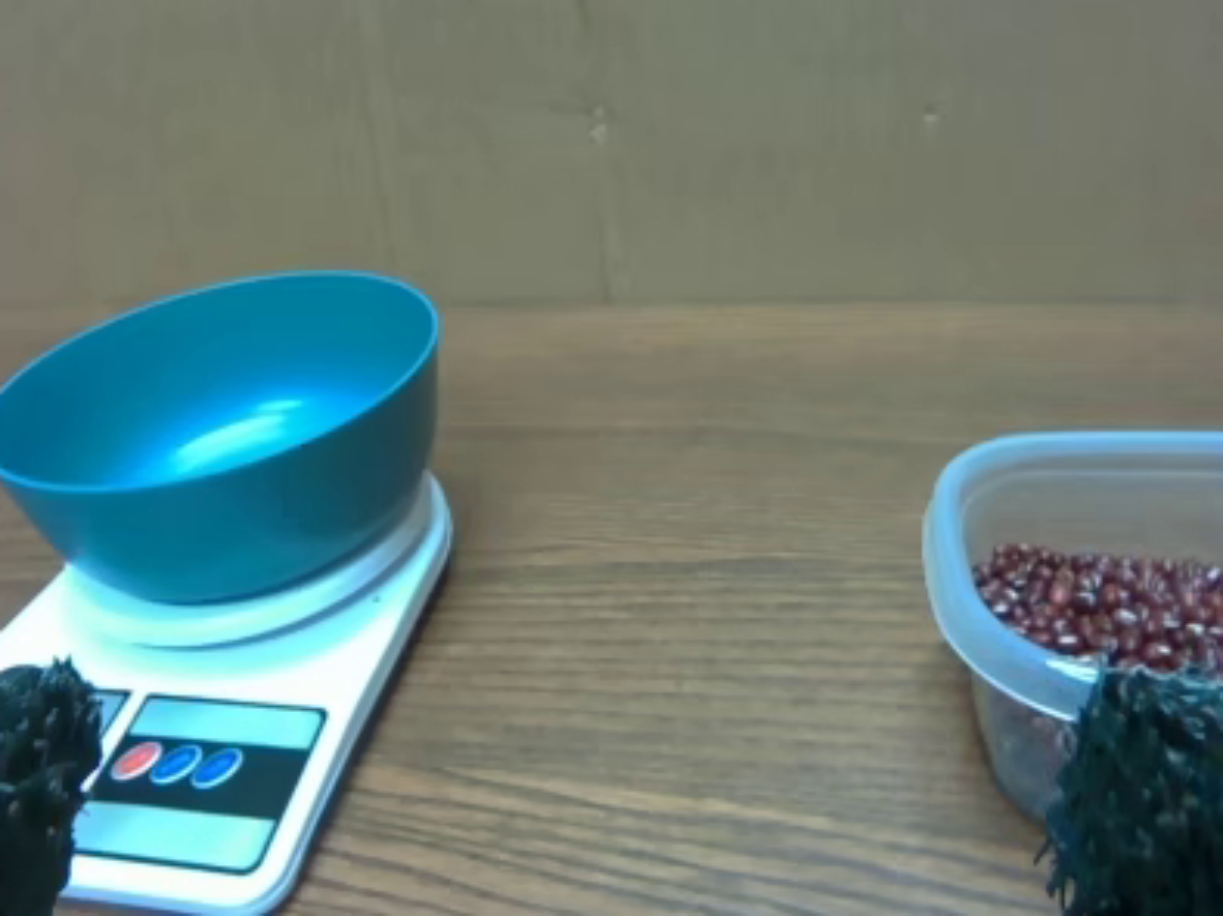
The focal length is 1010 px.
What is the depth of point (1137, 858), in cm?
8.6
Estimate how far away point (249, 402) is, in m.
0.446
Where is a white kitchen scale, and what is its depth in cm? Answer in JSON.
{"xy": [237, 681], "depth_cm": 33.7}
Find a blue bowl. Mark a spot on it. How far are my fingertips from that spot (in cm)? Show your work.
Where the fingertips would meet: pixel (589, 722), depth ≈ 9.5 cm
Blue bowl: pixel (209, 439), depth ≈ 43.9 cm
Forward = object depth - fingertip depth = 43.9 - 9.5 = 34.4 cm
Right of the fingertips ≈ -16.6 cm
Down from the fingertips ≈ 0.3 cm
Straight-line distance = √(forward² + right² + down²) = √(34.4² + (-16.6)² + 0.3²) = 38.2 cm
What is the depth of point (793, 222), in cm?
60.4
